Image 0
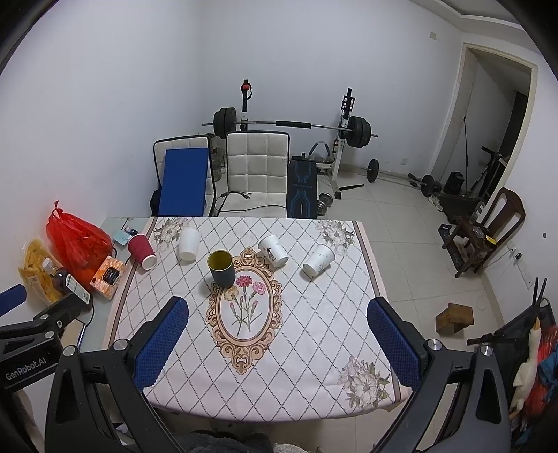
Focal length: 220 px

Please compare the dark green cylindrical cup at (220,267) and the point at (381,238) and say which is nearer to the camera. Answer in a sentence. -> Looking at the dark green cylindrical cup at (220,267) and the point at (381,238), what sits nearer the lens is the dark green cylindrical cup at (220,267).
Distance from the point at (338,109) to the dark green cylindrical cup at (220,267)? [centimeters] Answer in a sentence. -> A straight line from the dark green cylindrical cup at (220,267) to the point at (338,109) would be 220.6cm long.
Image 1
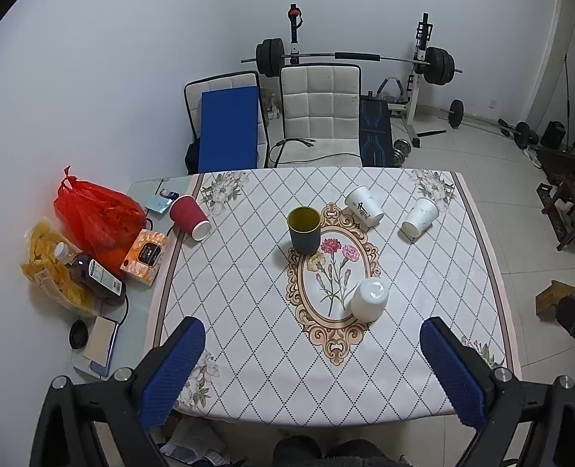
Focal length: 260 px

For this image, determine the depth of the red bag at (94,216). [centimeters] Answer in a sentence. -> The range from the camera to the red bag at (94,216) is 57.9cm.
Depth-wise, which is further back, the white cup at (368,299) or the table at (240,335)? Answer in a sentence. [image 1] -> When the white cup at (368,299) and the table at (240,335) are compared by camera distance, the farther is the table.
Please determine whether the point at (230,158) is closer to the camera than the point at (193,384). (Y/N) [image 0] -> N
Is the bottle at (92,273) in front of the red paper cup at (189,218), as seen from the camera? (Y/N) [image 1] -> Y
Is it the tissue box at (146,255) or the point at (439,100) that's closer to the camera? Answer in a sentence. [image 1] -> Of the tissue box at (146,255) and the point at (439,100), the shallower in depth is the tissue box at (146,255).
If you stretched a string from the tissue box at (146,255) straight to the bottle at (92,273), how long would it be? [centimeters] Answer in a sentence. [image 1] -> The real-world distance between the tissue box at (146,255) and the bottle at (92,273) is approximately 16.2cm.
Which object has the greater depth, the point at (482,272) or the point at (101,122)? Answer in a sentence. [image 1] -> Of the point at (482,272) and the point at (101,122), the more remote from the camera is the point at (101,122).
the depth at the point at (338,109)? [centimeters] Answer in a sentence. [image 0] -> The point at (338,109) appears at a camera distance of 201.0cm.
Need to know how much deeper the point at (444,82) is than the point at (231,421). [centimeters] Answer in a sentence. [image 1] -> Seen from the camera, the point at (444,82) lies further off than the point at (231,421) by about 110.2cm.
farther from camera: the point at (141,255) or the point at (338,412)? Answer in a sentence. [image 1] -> As for the point at (141,255) and the point at (338,412), the farther away is the point at (141,255).
